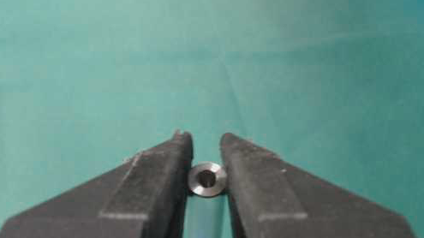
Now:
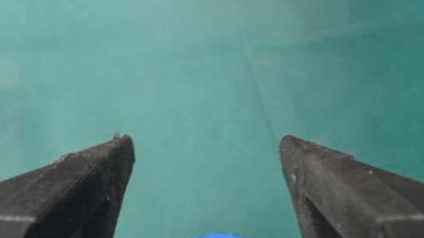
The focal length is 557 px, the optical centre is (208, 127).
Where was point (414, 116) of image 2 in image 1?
[399, 130]
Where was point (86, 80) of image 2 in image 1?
[48, 82]
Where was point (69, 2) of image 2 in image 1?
[36, 1]
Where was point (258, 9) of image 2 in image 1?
[236, 16]
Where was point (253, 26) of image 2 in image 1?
[231, 33]
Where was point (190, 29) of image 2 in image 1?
[164, 33]
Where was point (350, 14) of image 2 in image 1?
[333, 23]
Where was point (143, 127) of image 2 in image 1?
[108, 132]
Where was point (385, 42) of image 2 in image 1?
[369, 53]
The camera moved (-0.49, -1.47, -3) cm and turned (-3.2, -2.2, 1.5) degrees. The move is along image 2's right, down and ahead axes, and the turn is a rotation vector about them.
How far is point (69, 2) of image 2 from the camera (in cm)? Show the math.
Same point in image 1: (36, 1)
Lens distortion: small
Corrected for the turn = (36, 1) rotated by (3.2, 2.2, -1.5) degrees = (53, -26)
Disparity in y = -26 - 2 = -28 px
Pixels from centre = -26 - 127 = -153 px
Depth = (focal length · move down - pixels from centre · move ahead) / disparity = (557 · (-1.47) - (-153) · (-3)) / (-28) = (-818.79 - 459) / (-28) = -1277.79 / (-28) = 45.6 cm
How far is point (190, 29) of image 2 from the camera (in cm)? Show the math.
Same point in image 1: (164, 33)
Lens distortion: small
Corrected for the turn = (164, 33) rotated by (3.2, 2.2, -1.5) degrees = (182, 2)
Disparity in y = 2 - 29 = -27 px
Pixels from centre = 2 - 127 = -125 px
Depth = (focal length · move down - pixels from centre · move ahead) / disparity = (557 · (-1.47) - (-125) · (-3)) / (-27) = (-818.79 - 375) / (-27) = -1193.79 / (-27) = 44.2 cm
